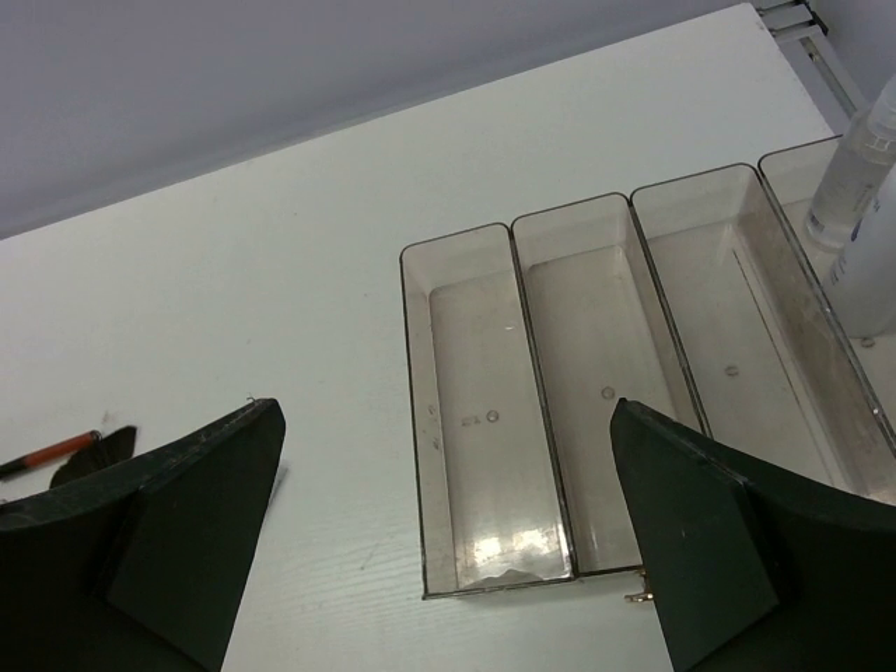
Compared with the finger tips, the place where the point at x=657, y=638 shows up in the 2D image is lower.
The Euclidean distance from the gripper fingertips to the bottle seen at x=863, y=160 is 11.6 inches.
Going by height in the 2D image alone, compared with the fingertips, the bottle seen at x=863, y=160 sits higher.
